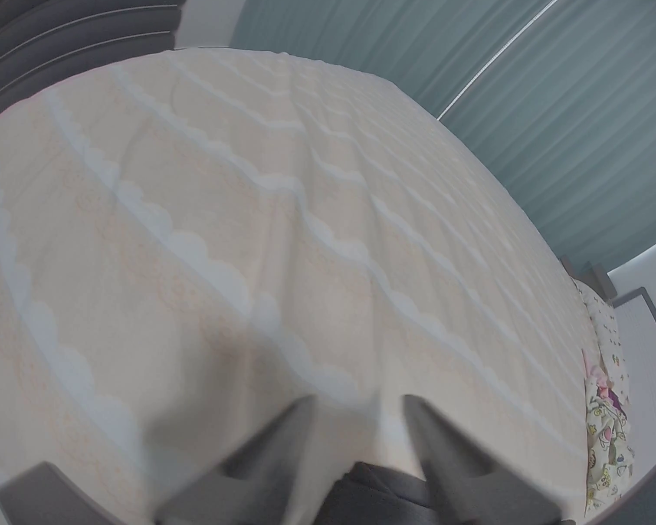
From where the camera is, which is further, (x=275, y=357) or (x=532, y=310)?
(x=532, y=310)

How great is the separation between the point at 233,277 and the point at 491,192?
74.4cm

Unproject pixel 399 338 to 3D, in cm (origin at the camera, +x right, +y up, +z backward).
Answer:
(4.4, -4.7, -13.1)

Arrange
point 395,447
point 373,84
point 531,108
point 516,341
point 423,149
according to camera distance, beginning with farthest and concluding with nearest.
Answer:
point 531,108 → point 373,84 → point 423,149 → point 516,341 → point 395,447

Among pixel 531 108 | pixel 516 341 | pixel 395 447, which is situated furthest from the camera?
pixel 531 108

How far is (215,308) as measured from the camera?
3.75 inches

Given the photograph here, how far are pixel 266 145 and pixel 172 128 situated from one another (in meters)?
0.076

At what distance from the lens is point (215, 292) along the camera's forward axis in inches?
3.90

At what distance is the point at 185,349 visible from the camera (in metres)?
0.081

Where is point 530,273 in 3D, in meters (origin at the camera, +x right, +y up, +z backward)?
(0.432, -0.015, -0.371)

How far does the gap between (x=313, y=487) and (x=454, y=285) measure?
0.193 m

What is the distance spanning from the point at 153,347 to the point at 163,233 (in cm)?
5.6

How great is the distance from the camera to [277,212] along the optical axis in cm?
14.0

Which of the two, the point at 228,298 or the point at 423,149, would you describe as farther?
the point at 423,149

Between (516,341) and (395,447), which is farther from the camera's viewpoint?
(516,341)

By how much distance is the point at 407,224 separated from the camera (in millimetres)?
204

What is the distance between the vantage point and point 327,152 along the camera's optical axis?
0.690ft

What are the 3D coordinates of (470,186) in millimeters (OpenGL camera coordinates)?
(316, 180, -439)

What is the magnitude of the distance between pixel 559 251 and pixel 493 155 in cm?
88.6

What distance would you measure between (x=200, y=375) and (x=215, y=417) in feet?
0.056

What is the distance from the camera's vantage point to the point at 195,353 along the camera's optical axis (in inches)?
3.21

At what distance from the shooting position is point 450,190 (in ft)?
1.096

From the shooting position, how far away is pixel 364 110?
0.364m
